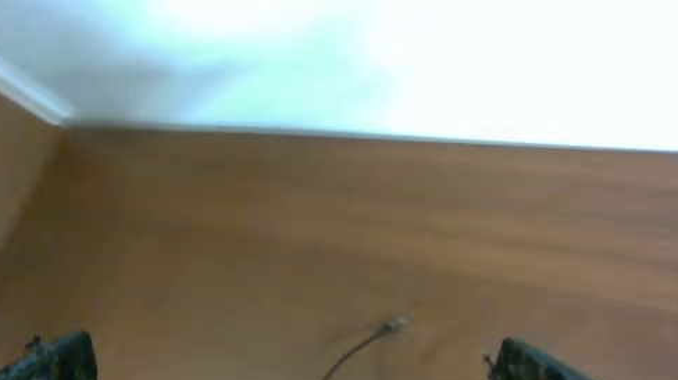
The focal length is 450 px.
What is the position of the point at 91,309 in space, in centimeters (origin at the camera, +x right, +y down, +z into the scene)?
(-35.8, 17.4, 61.8)

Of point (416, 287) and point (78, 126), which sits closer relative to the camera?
point (416, 287)

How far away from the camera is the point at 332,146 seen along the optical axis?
23.29 inches

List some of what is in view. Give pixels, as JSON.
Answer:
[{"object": "cables", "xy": [343, 358]}]

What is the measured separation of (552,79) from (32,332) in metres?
0.757

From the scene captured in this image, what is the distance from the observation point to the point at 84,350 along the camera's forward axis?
8.5cm

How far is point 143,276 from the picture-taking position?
610mm

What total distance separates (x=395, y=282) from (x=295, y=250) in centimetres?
12.9

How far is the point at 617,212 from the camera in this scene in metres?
0.437

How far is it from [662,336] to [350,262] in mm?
279

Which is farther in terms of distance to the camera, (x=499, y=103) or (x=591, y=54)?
(x=499, y=103)

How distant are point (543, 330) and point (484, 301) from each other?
0.179 ft

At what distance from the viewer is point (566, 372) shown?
0.258 ft

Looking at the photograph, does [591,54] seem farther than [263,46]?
No

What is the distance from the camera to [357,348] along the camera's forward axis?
46.3 cm

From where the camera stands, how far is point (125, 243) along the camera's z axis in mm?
652

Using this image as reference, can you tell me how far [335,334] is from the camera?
1.568 feet

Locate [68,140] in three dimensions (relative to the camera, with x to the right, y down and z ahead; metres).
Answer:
(-0.528, -0.096, 0.834)
